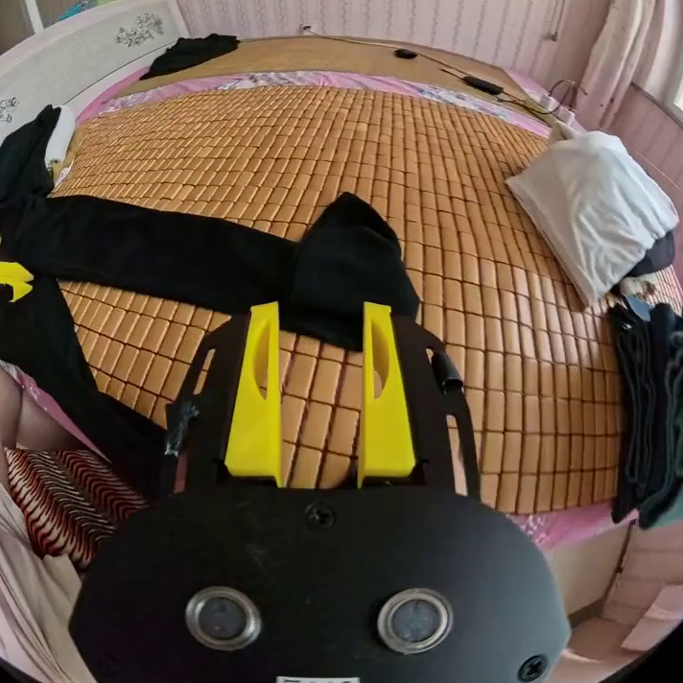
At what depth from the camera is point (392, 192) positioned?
0.34m

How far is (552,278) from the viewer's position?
296mm

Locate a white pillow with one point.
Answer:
(594, 215)

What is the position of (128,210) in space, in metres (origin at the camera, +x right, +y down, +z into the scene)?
(-0.330, -0.193, 0.301)

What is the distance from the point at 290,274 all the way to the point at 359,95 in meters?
0.58

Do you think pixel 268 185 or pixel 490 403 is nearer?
pixel 490 403

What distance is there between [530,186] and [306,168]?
1.205 ft

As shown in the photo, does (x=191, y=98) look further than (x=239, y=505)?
Yes

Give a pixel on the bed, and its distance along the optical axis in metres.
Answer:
[397, 153], 0.379 metres

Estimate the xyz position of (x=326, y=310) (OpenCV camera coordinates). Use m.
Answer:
(-0.014, -0.029, 0.251)

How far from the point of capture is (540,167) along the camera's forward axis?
0.31 metres

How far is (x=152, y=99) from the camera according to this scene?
522 mm

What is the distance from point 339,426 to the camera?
0.23 m

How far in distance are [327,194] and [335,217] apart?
2.63 inches

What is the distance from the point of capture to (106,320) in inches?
9.80

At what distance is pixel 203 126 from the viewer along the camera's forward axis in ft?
1.36

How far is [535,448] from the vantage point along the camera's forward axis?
0.22 meters

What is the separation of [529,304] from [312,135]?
0.45 metres

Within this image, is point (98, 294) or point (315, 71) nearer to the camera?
point (98, 294)
